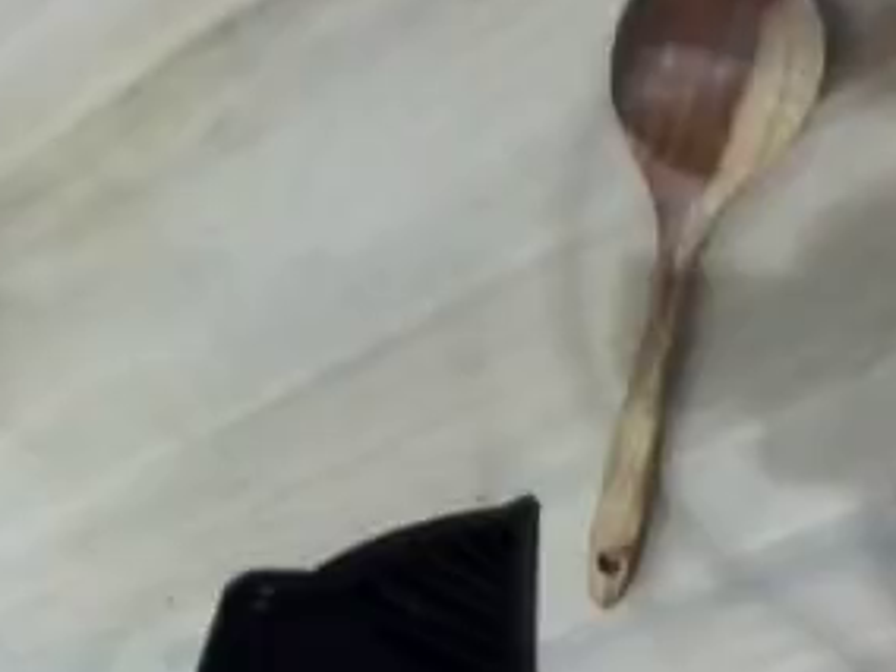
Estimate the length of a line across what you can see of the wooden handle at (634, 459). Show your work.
Real size ≈ 13.3 cm
Edge pixels: (603, 607), (677, 264)
Size in the image = √((677 - 603)² + (607 - 264)²) = 351 px
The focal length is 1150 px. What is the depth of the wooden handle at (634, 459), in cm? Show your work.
Distance from the camera = focal length × real size / size in the image = 1150 × 13.3 / 351 = 43.6 cm
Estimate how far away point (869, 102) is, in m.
0.384
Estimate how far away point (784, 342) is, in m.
0.410
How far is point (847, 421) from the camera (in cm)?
41.1
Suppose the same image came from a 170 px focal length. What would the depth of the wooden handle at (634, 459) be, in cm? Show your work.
Distance from the camera = focal length × real size / size in the image = 170 × 13.3 / 351 = 6.4 cm
